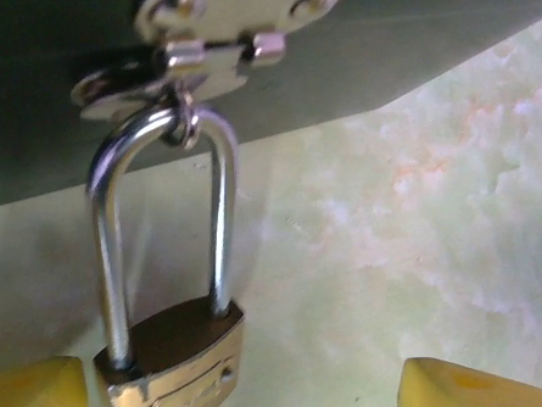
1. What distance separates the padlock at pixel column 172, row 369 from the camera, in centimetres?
8.4 centimetres
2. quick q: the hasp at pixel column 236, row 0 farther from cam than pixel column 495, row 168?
no
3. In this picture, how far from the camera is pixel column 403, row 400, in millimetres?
95 millimetres
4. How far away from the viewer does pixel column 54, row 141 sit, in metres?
0.068 metres
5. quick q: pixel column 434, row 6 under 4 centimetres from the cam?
no
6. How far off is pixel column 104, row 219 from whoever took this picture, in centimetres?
6.2 centimetres
